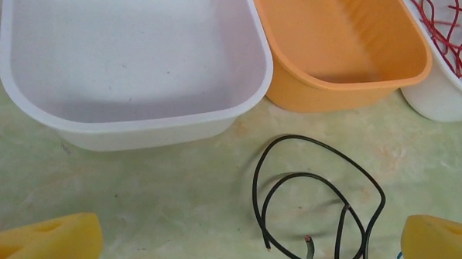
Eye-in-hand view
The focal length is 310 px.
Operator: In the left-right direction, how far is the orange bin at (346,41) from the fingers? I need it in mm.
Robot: Should be 106 millimetres to the right.
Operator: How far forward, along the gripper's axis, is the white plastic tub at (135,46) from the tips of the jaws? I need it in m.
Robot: 0.191 metres from the fingertips.
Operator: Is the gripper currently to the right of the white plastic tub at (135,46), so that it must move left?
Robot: Yep
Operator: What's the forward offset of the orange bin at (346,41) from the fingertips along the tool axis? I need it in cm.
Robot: Around 27.7 centimetres to go.
